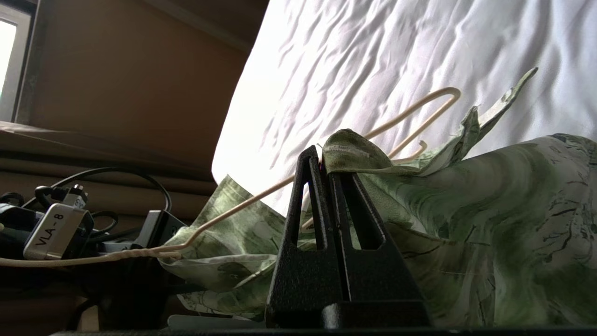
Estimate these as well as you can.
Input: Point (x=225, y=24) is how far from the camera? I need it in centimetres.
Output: Approximately 144.1 centimetres.
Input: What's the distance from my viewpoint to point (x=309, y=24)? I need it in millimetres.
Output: Approximately 636 millimetres.
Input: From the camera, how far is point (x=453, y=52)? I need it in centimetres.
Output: Approximately 38.5 centimetres.
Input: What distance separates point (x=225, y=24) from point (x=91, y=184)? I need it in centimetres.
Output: Approximately 92.9 centimetres.
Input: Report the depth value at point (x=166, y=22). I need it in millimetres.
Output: Approximately 1284 millimetres.
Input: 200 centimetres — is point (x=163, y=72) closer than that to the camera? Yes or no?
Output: Yes.
